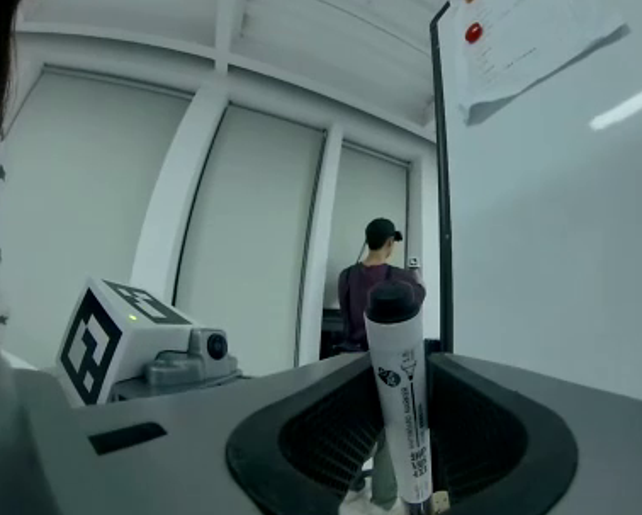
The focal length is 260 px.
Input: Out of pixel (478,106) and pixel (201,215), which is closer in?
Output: pixel (478,106)
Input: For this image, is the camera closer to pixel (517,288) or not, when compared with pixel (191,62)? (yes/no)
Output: yes
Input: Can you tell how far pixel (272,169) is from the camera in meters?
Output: 1.80
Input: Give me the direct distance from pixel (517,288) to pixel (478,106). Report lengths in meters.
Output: 0.20
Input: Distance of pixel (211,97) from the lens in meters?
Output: 1.65
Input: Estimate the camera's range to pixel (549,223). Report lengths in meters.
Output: 0.14
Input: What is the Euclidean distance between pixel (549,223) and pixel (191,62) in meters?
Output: 2.38
